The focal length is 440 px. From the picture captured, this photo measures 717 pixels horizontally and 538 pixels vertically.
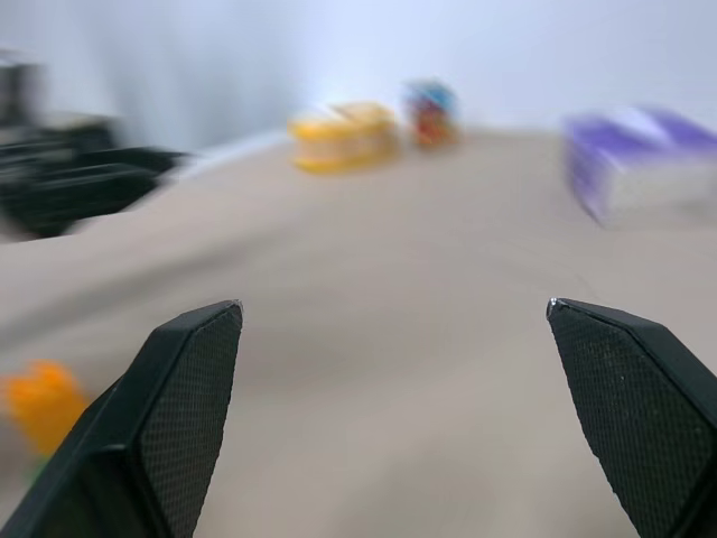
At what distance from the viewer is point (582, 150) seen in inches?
15.64

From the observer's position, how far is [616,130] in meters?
0.378

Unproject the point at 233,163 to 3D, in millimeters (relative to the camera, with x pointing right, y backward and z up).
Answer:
(-224, -818, 192)

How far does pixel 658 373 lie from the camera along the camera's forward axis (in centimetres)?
6.7

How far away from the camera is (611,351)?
79 millimetres

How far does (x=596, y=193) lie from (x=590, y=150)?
1.44 inches

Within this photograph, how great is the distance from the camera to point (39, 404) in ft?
0.715

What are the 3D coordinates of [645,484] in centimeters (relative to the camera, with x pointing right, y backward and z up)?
(4.6, -6.9, -3.4)

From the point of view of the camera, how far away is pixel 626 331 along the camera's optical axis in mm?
76

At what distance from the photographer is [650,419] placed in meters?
0.068

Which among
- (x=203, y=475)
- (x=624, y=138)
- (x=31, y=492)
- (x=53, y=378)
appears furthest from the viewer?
(x=624, y=138)

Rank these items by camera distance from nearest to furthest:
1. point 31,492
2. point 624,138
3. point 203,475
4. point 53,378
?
point 31,492, point 203,475, point 53,378, point 624,138

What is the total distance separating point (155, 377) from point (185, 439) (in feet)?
0.039

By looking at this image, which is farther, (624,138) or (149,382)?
(624,138)

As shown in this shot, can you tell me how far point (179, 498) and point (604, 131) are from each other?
0.428 m

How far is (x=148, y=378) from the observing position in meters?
0.065

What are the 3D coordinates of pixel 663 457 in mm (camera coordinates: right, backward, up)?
(46, -66, -28)

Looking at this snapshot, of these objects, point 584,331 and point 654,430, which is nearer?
point 654,430

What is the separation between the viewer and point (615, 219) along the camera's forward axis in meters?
0.371

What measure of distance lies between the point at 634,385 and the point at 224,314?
7.4cm

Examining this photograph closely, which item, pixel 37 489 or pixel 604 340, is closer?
pixel 37 489

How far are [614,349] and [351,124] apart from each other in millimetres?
623
